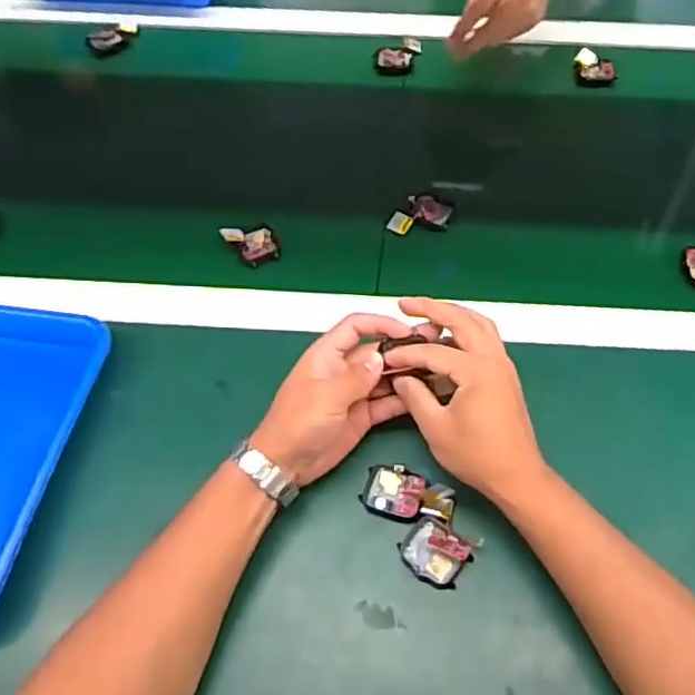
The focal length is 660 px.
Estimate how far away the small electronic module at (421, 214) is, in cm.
64.5
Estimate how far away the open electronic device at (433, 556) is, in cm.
46.6
